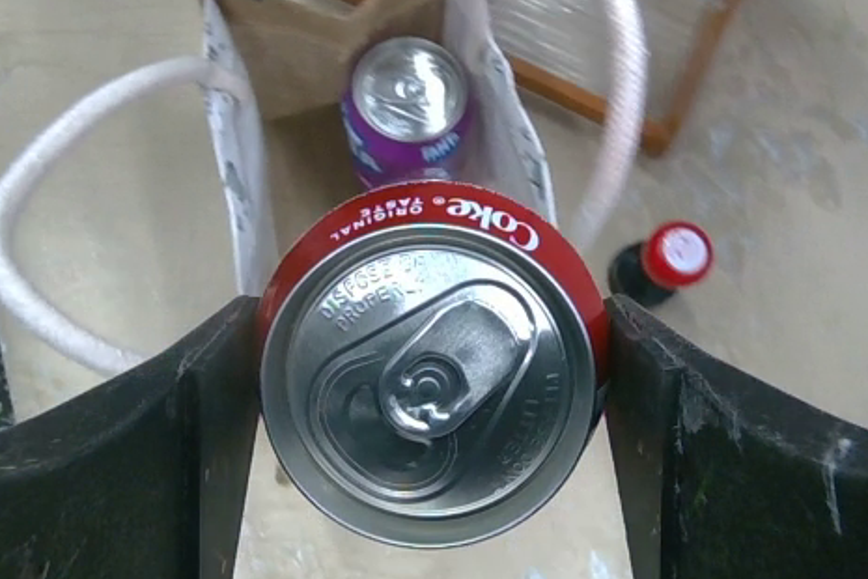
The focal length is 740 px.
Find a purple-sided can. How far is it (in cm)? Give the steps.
Location: (404, 105)
Opposite edges: (344, 116), (469, 104)
Span in pixels = sqrt((469 - 344)**2 + (116 - 104)**2) = 126 px
True span ~ 6.0 cm
Distance from the camera = focal length * true span / span in pixels = 740 * 6.0 / 126 = 35.2 cm
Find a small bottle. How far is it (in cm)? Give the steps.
Location: (648, 269)
Opposite edges: (646, 242), (675, 290)
Span in pixels = sqrt((675 - 646)**2 + (290 - 242)**2) = 56 px
True span ~ 2.9 cm
Distance from the camera = focal length * true span / span in pixels = 740 * 2.9 / 56 = 38.3 cm
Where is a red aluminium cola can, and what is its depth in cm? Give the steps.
Location: (437, 329)
Opposite edges: (434, 182), (434, 546)
Span in pixels = 546 - 182 = 364 px
True span ~ 6.0 cm
Distance from the camera = focal length * true span / span in pixels = 740 * 6.0 / 364 = 12.2 cm
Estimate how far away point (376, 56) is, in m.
0.35
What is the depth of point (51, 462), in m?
0.07
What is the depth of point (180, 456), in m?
0.09
